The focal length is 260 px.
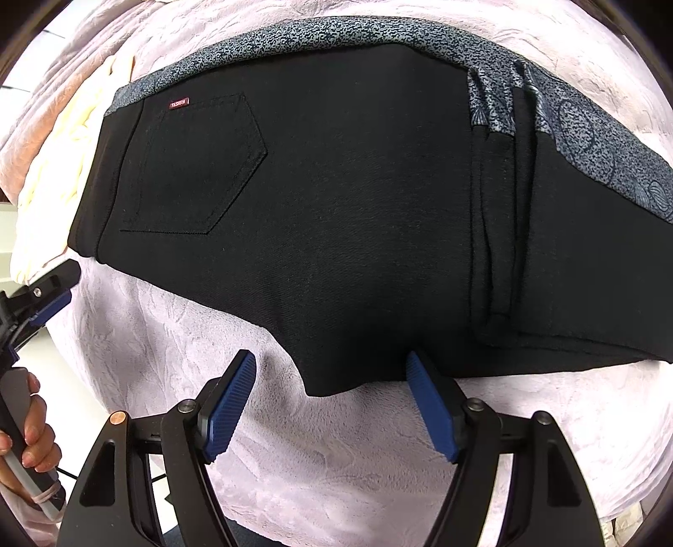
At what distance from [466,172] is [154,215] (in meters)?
0.557

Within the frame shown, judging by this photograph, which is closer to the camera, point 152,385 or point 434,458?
point 434,458

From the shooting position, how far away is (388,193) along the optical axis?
0.319m

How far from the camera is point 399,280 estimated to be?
0.323 m

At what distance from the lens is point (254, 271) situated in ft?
1.199

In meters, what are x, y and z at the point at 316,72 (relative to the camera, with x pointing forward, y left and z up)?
(0.320, 0.025, 0.350)

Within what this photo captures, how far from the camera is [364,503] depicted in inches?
14.59

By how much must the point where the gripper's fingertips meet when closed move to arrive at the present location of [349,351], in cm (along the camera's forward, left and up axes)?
(20.7, -2.2, -5.1)

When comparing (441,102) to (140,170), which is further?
(140,170)

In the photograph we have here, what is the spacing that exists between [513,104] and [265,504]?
90.6 cm

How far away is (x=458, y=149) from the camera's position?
1.005ft

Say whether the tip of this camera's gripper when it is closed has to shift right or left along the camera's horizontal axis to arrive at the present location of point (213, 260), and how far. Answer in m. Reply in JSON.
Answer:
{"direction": "left", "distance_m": 0.191}

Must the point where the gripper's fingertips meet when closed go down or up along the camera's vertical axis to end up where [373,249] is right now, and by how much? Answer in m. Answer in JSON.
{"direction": "up", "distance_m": 0.082}

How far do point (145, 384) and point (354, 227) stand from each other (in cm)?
62.3

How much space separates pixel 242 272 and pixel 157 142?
38.5 centimetres

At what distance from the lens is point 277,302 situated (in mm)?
356

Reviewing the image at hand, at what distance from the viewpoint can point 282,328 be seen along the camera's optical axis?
1.154ft

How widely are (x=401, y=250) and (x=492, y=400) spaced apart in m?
0.278

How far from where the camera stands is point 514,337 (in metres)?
0.278

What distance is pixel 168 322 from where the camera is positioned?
0.454 m

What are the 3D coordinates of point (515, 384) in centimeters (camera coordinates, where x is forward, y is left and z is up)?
(31.1, -28.9, -15.6)

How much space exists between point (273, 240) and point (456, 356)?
30.7 cm

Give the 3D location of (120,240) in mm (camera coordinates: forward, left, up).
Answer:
(448, 495, 106)

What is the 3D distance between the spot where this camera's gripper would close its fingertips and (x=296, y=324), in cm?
22.1

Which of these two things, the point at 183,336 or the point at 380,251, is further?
the point at 183,336
